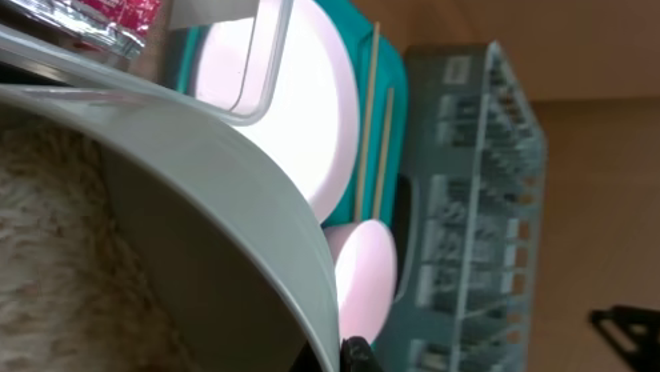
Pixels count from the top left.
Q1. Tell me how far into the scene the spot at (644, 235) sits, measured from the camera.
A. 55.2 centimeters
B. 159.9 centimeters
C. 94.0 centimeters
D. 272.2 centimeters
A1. C

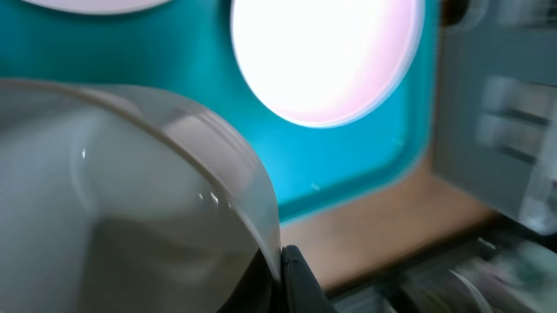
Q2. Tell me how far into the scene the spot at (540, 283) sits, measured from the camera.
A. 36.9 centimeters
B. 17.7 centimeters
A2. A

